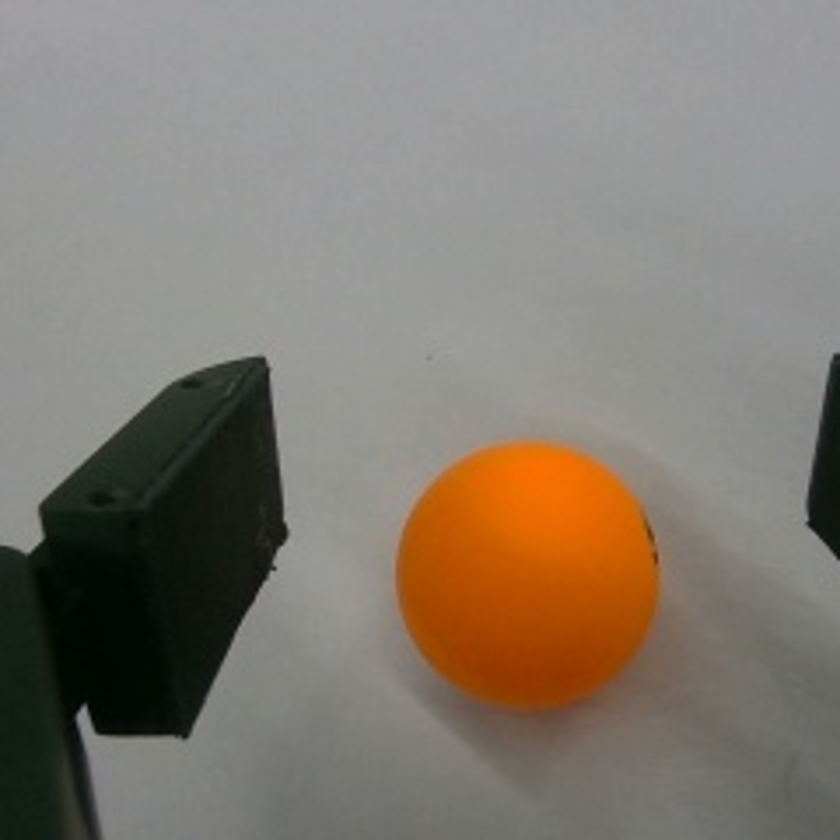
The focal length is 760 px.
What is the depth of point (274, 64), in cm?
23.2
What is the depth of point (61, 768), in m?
0.048
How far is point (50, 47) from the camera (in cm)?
26.3
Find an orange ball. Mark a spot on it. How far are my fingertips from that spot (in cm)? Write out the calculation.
Where the fingertips would meet: at (552, 463), depth ≈ 11.2 cm
Orange ball: at (526, 568), depth ≈ 10.4 cm
Forward = object depth − fingertip depth = 10.4 − 11.2 = -0.8 cm
Right of the fingertips ≈ -0.4 cm
Down from the fingertips ≈ 1.4 cm
Straight-line distance = √(forward² + right² + down²) = √((-0.8)² + (-0.4)² + 1.4²) = 1.7 cm
